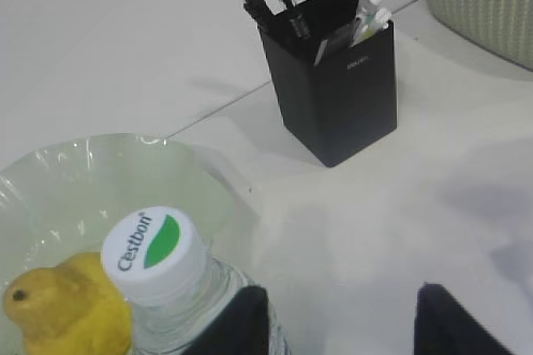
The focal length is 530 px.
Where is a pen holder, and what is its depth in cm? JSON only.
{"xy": [338, 104], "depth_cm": 39.3}
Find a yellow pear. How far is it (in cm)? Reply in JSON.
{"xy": [71, 314], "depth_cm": 30.0}
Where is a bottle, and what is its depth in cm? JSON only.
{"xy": [157, 260], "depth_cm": 17.4}
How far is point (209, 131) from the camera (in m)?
0.485
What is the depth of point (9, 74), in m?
0.591
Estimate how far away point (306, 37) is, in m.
0.414
